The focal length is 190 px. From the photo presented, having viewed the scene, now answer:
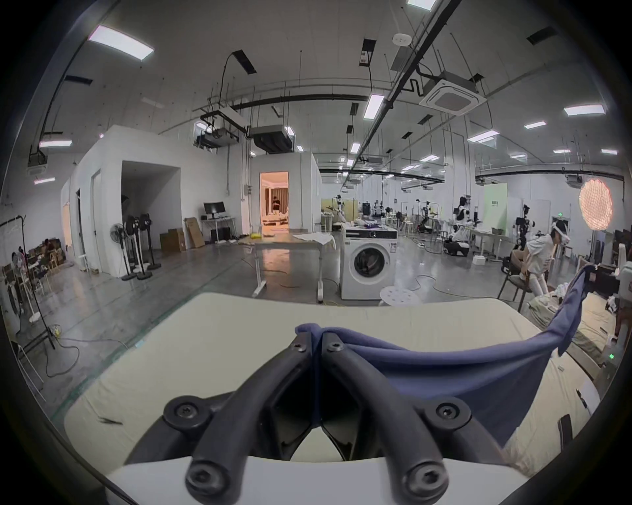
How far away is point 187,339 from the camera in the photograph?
60.5cm

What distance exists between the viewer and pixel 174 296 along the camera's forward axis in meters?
1.979

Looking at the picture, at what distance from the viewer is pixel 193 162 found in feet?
14.295

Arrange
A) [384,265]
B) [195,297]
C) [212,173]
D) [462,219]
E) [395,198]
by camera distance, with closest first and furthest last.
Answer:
[195,297] < [384,265] < [462,219] < [212,173] < [395,198]

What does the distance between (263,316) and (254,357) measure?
0.904ft

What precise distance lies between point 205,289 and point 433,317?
2.612 metres

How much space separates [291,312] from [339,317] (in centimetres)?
23.6

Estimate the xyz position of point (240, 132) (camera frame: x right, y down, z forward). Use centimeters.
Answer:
(-270.5, -427.9, 539.9)

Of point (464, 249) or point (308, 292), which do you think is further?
point (464, 249)

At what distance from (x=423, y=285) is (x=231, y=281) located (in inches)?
114.17

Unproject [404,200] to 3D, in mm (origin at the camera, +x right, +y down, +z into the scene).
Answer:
(3831, -2306, 7397)

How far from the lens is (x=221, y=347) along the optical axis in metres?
0.604

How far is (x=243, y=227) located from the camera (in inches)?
249.17

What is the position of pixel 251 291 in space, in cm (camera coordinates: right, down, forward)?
(-84.0, 50.6, 230.6)

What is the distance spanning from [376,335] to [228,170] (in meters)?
6.882

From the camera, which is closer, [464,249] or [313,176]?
[464,249]

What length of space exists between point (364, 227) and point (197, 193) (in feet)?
16.999

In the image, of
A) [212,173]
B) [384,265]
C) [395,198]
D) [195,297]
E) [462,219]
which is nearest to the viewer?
[195,297]

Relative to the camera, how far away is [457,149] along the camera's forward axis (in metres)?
4.941

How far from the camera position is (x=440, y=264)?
3395mm

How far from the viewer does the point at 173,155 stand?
3.528 meters

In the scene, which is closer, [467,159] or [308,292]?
[308,292]

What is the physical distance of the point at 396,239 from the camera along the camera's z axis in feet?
6.280
